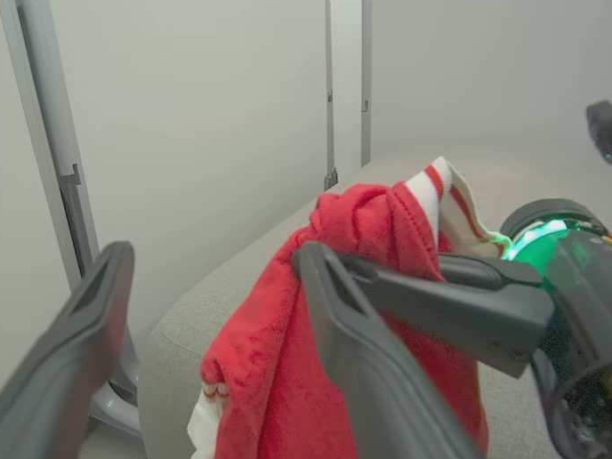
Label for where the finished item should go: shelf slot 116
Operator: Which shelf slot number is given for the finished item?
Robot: The finished item should go in shelf slot 116.
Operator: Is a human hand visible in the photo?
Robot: No, there is no human hand in view.
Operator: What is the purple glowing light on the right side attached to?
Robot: The glowing light on the right is green, not purple, and it is on a rounded part of robot-like equipment.
Operator: Estimate how far from the lens the spot near 187,327 is.
Robot: 50 centimeters
Operator: How far does the held garment near 276,434 lie from the point of view of this shot?
Robot: 16 centimeters
Operator: What's the distance from my viewpoint to the point at 176,49?
Robot: 80 centimeters
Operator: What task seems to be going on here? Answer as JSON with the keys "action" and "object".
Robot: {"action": "gripping and handling", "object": "cloth item"}
Operator: what is distance of the point at 247,71 to the camera
Robot: 103 centimeters
